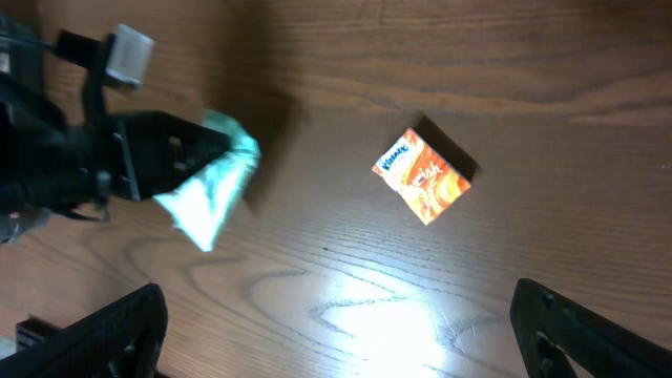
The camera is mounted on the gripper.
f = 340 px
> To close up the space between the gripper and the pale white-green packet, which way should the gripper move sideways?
left
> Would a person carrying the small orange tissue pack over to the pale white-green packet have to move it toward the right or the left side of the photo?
left
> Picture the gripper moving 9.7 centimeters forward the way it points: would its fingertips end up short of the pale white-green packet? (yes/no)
yes
